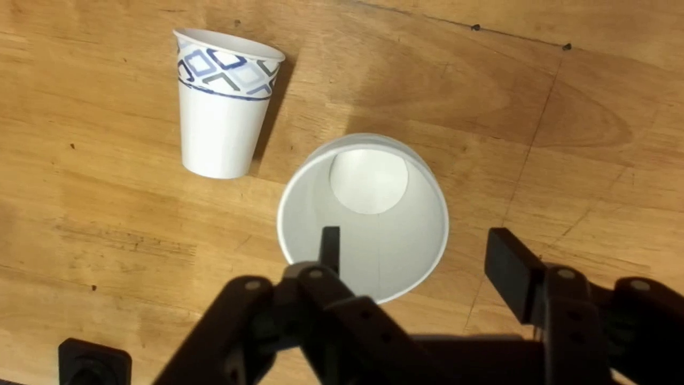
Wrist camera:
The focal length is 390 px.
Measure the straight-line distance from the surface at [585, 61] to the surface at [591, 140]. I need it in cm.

6 cm.

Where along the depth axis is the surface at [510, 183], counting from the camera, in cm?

33 cm.

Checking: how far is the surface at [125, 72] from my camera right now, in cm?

33 cm.

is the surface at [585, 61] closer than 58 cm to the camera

Yep.

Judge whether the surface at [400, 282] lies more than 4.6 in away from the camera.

Yep.

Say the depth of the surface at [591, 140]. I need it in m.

0.31 m.

